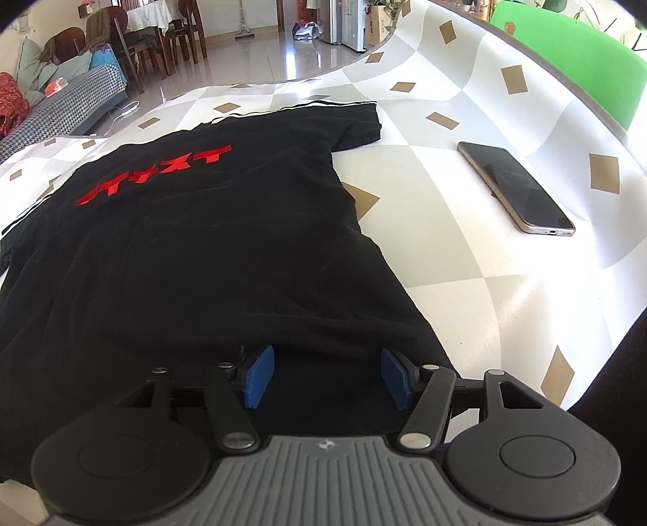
Query: How far is the surface at (512, 391) located from the surface at (92, 148)? I need it in meters.
Result: Around 1.001 metres.
Query: Distance of the surface at (207, 301) from camera < 0.07 metres? Yes or no?
Result: no
Query: What is the depth value of the surface at (385, 90)? I need it in meters.
Result: Estimated at 0.500 metres.
Query: The surface at (92, 148) — depth? I need it in meters.
Result: 0.615 metres from the camera.
Query: Could you check if the surface at (256, 148) is closer to the camera than 0.2 metres? Yes or no?
Result: no
Query: Is the surface at (309, 185) or is the surface at (512, 391) the farther one from the camera?
Result: The more distant is the surface at (309, 185).
Query: Tell me the distance from the camera to the surface at (462, 176). I need it in meters.
Result: Estimated at 0.278 metres.
